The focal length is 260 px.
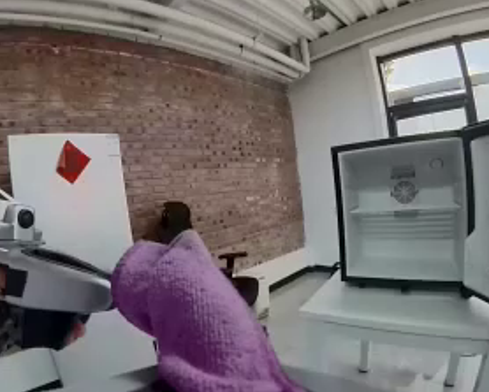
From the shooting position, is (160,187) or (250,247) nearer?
(160,187)

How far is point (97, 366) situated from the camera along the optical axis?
1011 millimetres

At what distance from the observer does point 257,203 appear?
110.16 inches

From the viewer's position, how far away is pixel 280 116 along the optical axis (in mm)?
3231

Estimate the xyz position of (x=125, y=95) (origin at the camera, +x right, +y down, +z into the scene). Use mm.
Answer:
(-878, -775, 1866)

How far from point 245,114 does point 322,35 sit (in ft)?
4.490

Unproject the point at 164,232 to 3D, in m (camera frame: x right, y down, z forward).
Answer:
(-0.538, 0.242, 1.722)

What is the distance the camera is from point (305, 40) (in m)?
2.944

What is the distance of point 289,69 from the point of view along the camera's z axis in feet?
9.579

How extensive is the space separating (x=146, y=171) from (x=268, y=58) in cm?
173.9

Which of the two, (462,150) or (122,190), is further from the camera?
(122,190)

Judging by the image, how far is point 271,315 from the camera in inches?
90.44

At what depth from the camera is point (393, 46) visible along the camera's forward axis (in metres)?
2.577

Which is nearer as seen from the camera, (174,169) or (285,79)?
(174,169)

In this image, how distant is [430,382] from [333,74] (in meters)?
3.090

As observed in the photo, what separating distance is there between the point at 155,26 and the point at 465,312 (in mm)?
2373

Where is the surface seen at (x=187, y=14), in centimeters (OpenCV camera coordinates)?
(-40.6, -137.3, 181.7)

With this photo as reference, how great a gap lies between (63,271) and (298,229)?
10.865 ft

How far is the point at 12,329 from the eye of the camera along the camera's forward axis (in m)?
0.154

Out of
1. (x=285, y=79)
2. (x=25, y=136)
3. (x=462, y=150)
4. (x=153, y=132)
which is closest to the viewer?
(x=462, y=150)

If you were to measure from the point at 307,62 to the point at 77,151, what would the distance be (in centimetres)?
273.1

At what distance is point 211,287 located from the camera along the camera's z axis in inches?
3.58

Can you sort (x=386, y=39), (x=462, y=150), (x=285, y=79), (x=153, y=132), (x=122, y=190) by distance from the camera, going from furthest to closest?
(x=285, y=79)
(x=386, y=39)
(x=153, y=132)
(x=122, y=190)
(x=462, y=150)
